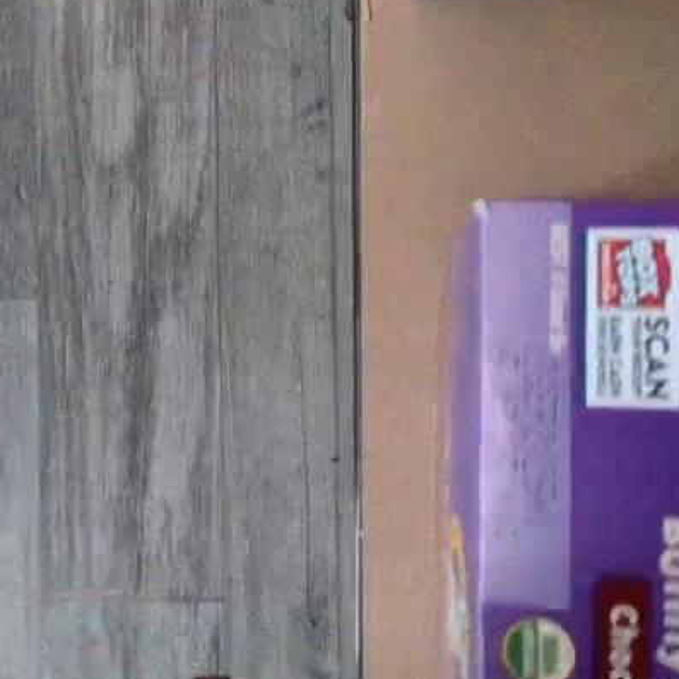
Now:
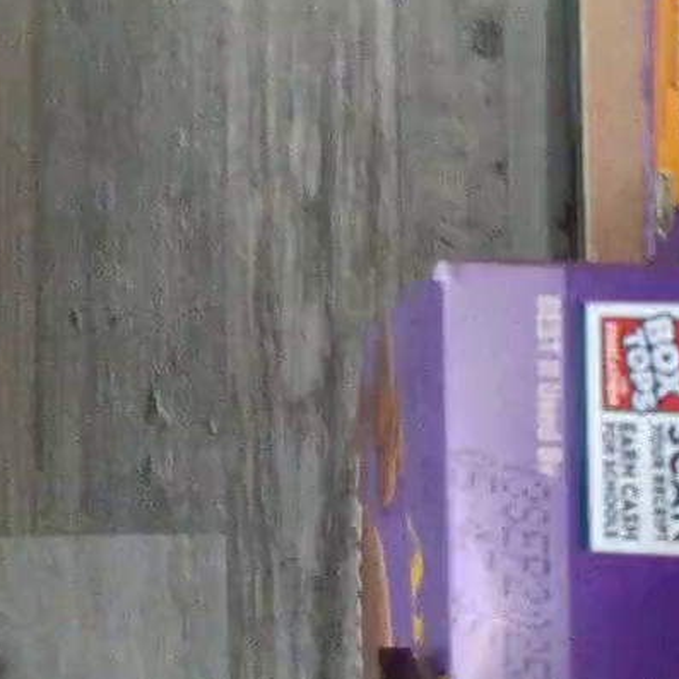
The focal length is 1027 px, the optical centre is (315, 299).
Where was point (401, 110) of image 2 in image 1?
out of view
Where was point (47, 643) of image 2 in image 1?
out of view
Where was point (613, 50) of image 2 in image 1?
out of view
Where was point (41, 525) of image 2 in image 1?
out of view
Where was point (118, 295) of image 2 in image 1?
out of view
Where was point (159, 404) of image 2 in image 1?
out of view
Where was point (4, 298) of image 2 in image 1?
out of view
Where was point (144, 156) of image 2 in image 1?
out of view
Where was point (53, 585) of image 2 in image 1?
out of view
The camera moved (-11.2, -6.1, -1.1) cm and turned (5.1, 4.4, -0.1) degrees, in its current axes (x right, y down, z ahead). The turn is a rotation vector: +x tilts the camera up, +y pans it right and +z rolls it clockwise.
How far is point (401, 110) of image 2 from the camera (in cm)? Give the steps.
Same point in image 1: out of view, so can't triangulate
Estimated depth: about 44.6 cm
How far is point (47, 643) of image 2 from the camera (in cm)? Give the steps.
Same point in image 1: out of view, so can't triangulate
Estimated depth: about 42.7 cm
